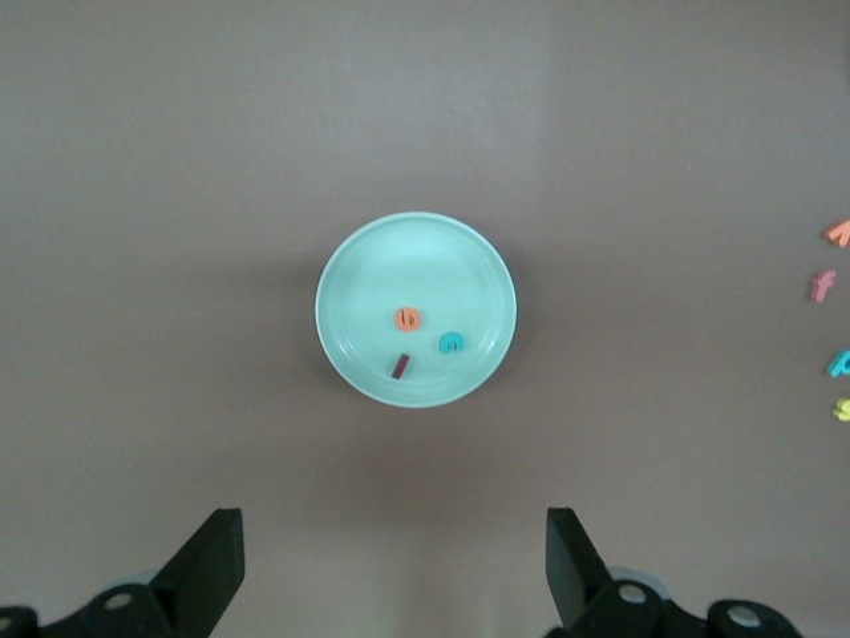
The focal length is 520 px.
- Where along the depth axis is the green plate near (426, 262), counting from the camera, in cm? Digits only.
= 51.3
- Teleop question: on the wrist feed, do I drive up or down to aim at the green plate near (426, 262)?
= up
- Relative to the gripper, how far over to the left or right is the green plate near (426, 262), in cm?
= right by 0.8
